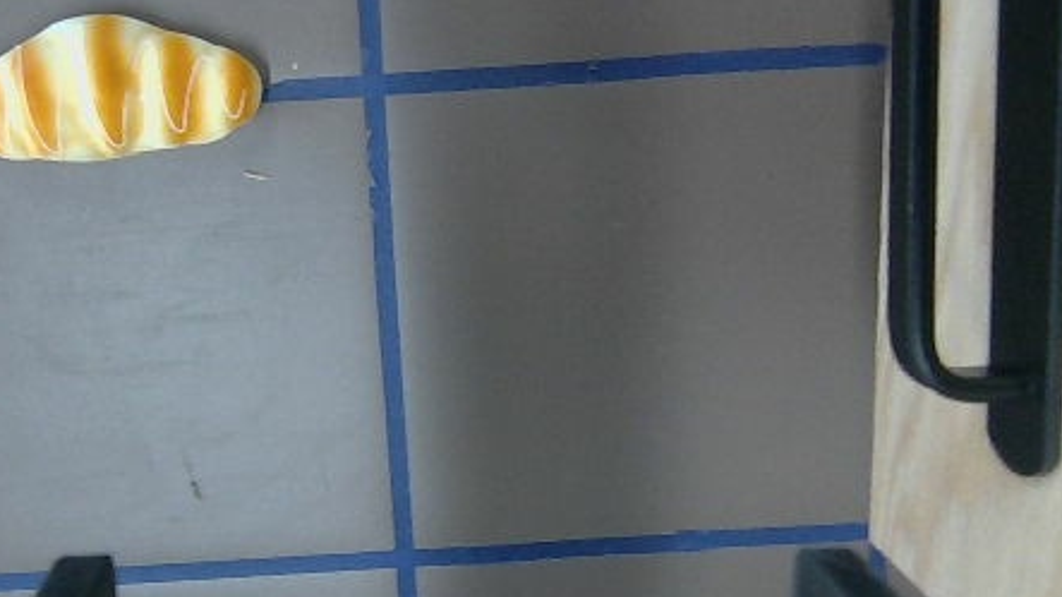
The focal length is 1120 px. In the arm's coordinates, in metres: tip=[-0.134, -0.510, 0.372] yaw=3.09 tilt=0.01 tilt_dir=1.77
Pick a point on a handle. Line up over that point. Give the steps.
Handle: at (1005, 85)
Spot straight below the gripper: (414, 203)
Offset right in the picture ≈ 0.151 m
Offset up in the picture ≈ 0.059 m
Picture right, in the arm's axes = (cos(yaw), sin(yaw)) = (cos(3.09), sin(3.09)) = (-0.999, 0.052)
Picture up, in the arm's axes = (-sin(yaw), cos(yaw)) = (-0.052, -0.999)
Move = offset right · picture right + offset up · picture up = 0.151 · (-0.999, 0.052) + 0.059 · (-0.052, -0.999) = (-0.154, -0.051) m
Goal = tip + move = (-0.134, -0.510) + (-0.154, -0.051) = (-0.288, -0.561) m
Length of the move = √((-0.154)² + (-0.051)²) = 0.162 m
Lined up before moving (within 0.02 m)? 0.162 ≥ 0.02, so no
